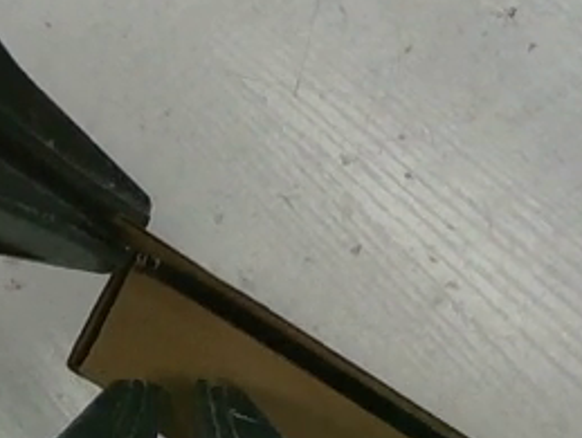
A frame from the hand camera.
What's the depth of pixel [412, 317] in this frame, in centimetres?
23.8 centimetres or so.
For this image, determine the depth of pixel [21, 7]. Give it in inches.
Around 10.9 inches.
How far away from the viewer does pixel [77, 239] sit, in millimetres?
It's 147 millimetres away.
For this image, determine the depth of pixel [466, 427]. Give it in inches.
Its depth is about 9.1 inches.
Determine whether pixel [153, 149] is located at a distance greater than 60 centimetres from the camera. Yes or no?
No.
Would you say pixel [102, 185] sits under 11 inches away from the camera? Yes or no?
Yes.
